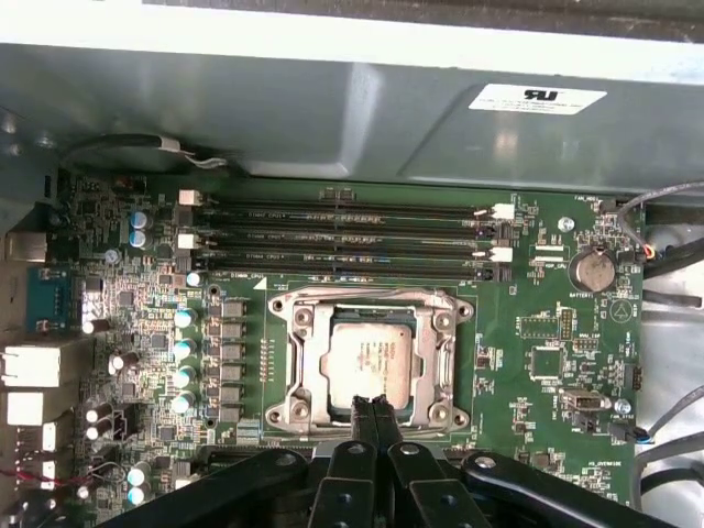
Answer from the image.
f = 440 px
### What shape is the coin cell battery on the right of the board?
It's round, like a flat disc.

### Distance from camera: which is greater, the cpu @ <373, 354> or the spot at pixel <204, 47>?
cpu @ <373, 354>

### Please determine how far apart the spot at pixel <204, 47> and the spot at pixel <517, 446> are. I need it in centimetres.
23.3

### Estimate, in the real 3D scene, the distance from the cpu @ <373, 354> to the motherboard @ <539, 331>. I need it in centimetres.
8.9

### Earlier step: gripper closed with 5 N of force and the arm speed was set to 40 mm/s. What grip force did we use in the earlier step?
The gripper closed with 5 N.

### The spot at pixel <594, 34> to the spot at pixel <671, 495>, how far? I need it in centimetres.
28.1

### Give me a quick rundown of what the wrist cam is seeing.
A green motherboard sits inside a metal chassis, with a processor in its socket near the middle and long dark memory slots above it. Ports and capacitors are on the left, and cables run along the right side. Black gripper fingers reach in from the bottom edge.

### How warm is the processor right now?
Can't tell from a photo.

